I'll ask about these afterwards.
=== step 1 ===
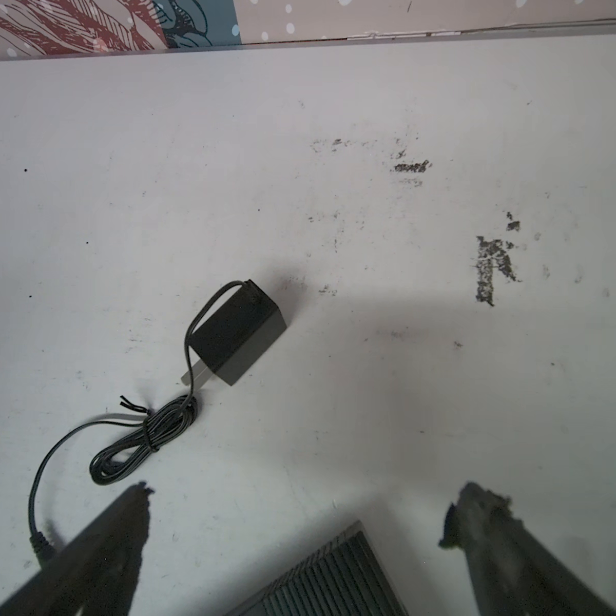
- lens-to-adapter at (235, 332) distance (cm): 18.6
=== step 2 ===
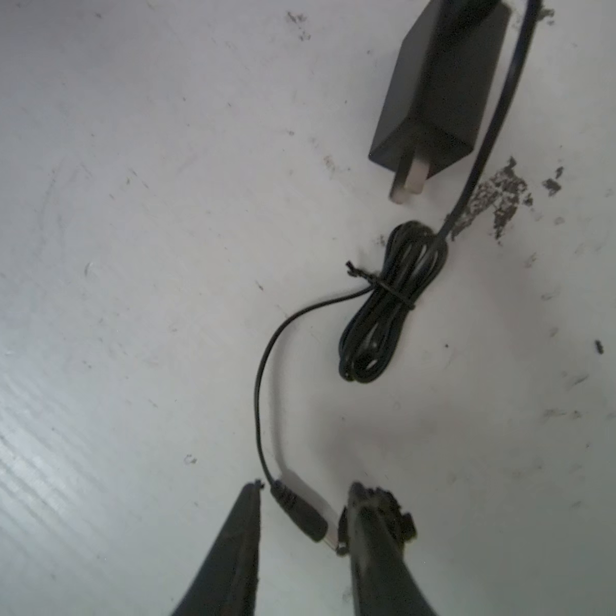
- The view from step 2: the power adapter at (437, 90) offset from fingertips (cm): 4.4 right, 9.5 up, 6.5 forward
